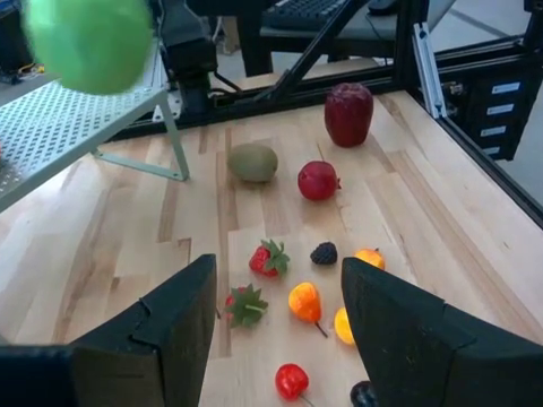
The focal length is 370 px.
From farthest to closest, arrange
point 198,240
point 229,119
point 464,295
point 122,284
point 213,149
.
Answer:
point 229,119 → point 213,149 → point 198,240 → point 122,284 → point 464,295

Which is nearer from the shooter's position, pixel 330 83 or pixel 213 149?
pixel 213 149

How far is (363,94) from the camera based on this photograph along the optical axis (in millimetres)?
496

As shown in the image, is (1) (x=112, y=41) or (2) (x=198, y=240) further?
(2) (x=198, y=240)

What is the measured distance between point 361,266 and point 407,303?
0.89 inches

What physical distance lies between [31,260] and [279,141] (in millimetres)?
379

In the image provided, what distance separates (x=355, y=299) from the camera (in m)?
0.096

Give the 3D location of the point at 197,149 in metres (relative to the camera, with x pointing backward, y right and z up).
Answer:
(-0.584, -0.120, 0.086)

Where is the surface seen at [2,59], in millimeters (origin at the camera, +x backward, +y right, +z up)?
(-3588, -2787, 1498)

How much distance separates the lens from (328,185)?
43.4 centimetres

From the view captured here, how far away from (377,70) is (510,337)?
683 millimetres

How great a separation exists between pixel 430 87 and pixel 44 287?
0.598 m

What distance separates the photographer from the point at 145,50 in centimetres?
22.7

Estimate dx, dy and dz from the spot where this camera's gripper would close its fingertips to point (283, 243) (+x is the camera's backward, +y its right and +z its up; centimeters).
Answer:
(-29.0, 1.0, -2.4)

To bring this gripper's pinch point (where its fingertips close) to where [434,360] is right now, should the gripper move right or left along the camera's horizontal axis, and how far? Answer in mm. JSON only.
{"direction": "right", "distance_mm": 26}

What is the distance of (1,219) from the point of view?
0.500m

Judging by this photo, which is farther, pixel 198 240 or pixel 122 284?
pixel 198 240

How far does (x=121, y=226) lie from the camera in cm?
45.9

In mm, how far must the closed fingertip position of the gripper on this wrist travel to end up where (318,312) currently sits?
228

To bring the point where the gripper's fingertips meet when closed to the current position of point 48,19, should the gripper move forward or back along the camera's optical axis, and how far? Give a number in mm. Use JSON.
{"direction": "forward", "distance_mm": 87}

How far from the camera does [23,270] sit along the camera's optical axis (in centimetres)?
41.7

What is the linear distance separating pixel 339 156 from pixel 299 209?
123 millimetres

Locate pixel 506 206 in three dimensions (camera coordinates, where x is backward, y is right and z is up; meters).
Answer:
(-0.411, 0.253, -0.003)

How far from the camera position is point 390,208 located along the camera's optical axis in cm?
42.9

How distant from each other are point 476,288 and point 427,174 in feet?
0.567

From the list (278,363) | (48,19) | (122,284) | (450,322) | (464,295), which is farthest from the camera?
(122,284)

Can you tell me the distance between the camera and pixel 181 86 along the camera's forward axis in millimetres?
607
